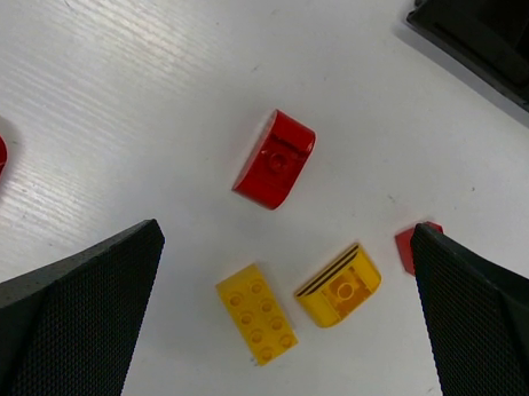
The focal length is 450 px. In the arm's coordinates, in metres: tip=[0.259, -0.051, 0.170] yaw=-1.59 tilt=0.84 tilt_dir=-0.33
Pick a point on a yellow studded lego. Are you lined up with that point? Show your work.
Yellow studded lego: pixel (246, 294)
Where the gripper would land, going straight down: (215, 180)
Gap right in the picture ≈ 0.018 m
Gap up in the picture ≈ -0.076 m
Picture right, in the arm's axes = (cos(yaw), sin(yaw)) = (cos(-1.59), sin(-1.59)) = (-0.019, -1.000)
Picture up, in the arm's axes = (-sin(yaw), cos(yaw)) = (1.000, -0.019)
Move = gap right · picture right + gap up · picture up = 0.018 · (-0.019, -1.000) + (-0.076) · (1.000, -0.019) = (-0.076, -0.017) m
Target = tip + move = (0.259, -0.051) + (-0.076, -0.017) = (0.183, -0.068) m
Length of the move = √((-0.076)² + (-0.017)²) = 0.078 m
Lined up (within 0.02 m)? 0.078 ≥ 0.02, so no
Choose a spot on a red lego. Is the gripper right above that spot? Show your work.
Red lego: pixel (276, 161)
Where the gripper would land, going straight down: (215, 180)
Gap right in the picture ≈ 0.038 m
Gap up in the picture ≈ 0.014 m
Picture right, in the arm's axes = (cos(yaw), sin(yaw)) = (cos(-1.59), sin(-1.59)) = (-0.019, -1.000)
Picture up, in the arm's axes = (-sin(yaw), cos(yaw)) = (1.000, -0.019)
Move = gap right · picture right + gap up · picture up = 0.038 · (-0.019, -1.000) + 0.014 · (1.000, -0.019) = (0.013, -0.038) m
Target = tip + move = (0.259, -0.051) + (0.013, -0.038) = (0.272, -0.089) m
Length of the move = √(0.013² + (-0.038)²) = 0.040 m
Lined up (within 0.02 m)? 0.040 ≥ 0.02, so no
